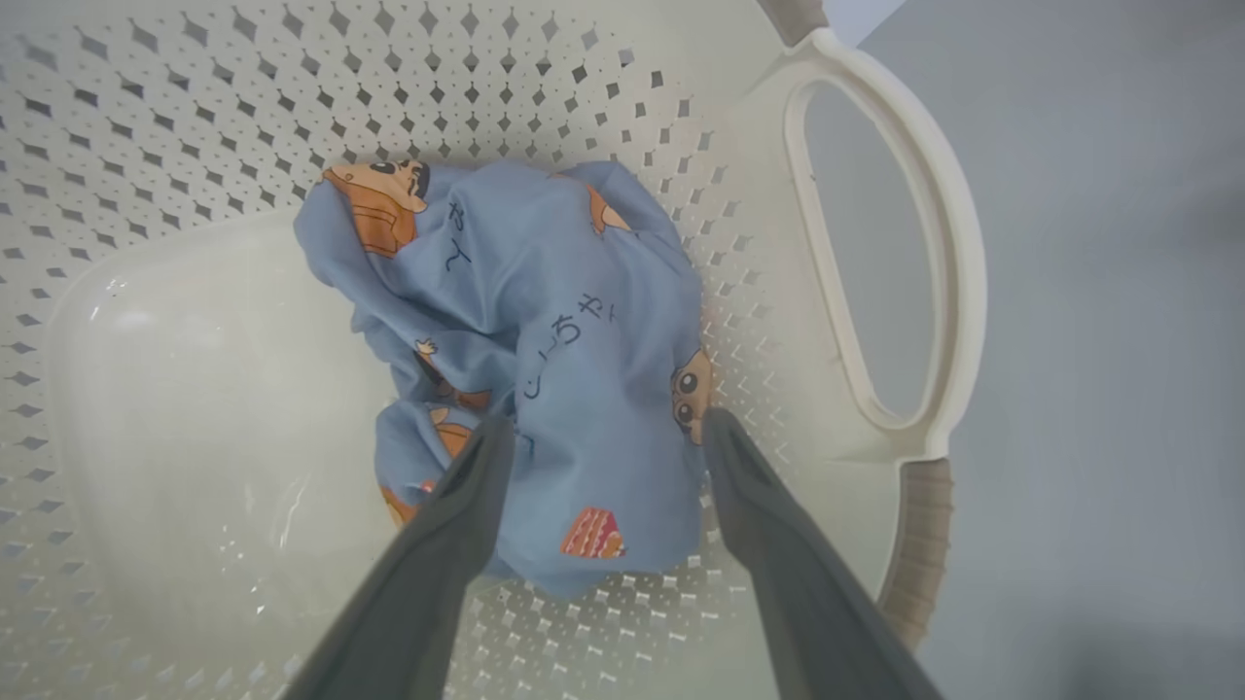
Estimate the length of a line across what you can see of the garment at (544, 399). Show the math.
Real size ≈ 13.0 cm
Opposite edges: (469, 171), (603, 575)
Apparent size = √((603 − 469)² + (575 − 171)²) = 426 px
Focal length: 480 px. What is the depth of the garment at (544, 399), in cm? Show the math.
Depth = focal length × real size / apparent size = 480 × 13.0 / 426 = 14.6 cm
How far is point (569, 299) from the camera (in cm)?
13.4
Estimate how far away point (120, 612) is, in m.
0.167
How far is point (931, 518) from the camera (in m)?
0.113
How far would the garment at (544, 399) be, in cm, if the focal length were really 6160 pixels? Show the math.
Depth = focal length × real size / apparent size = 6160 × 13.0 / 426 = 188.0 cm
